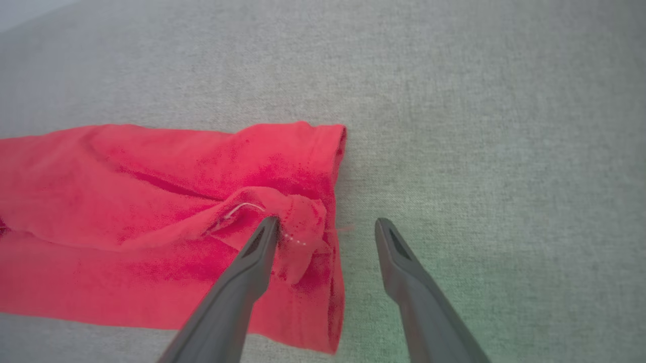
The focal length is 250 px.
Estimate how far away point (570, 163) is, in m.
0.123
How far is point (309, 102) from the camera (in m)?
0.158
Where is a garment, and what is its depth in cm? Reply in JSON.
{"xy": [126, 176], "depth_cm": 15.7}
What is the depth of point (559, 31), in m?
0.143
